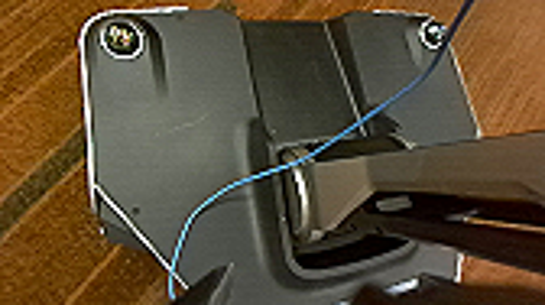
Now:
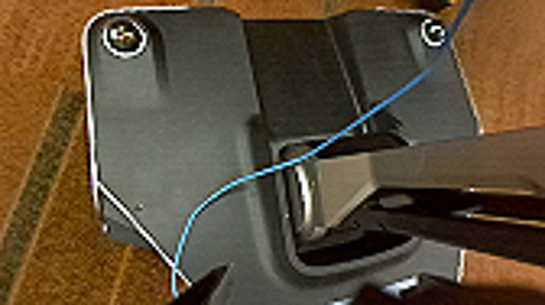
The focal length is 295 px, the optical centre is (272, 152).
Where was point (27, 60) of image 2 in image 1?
out of view
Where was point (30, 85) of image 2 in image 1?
out of view
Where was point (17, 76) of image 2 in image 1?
out of view
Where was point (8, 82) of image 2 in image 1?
out of view
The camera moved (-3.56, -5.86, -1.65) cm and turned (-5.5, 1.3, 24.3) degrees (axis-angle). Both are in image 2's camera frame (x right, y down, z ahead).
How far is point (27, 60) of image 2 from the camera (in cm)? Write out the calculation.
Same point in image 1: out of view, so can't triangulate
Depth by eye ≈ 63.1 cm
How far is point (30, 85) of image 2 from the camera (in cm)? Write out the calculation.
Same point in image 1: out of view, so can't triangulate
Depth by eye ≈ 62.8 cm
